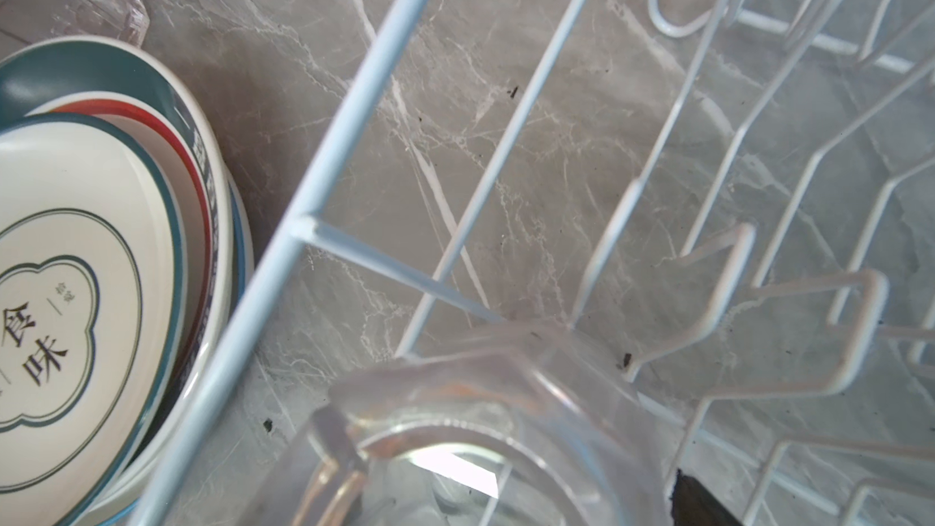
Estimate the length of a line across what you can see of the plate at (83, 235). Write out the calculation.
Physical size ≈ 15.7 cm
Opposite edges: (85, 116), (85, 507)
Size in the image = 507 − 116 = 391 px
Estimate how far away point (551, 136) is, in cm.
18.0
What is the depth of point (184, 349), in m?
0.146
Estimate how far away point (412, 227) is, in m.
0.185
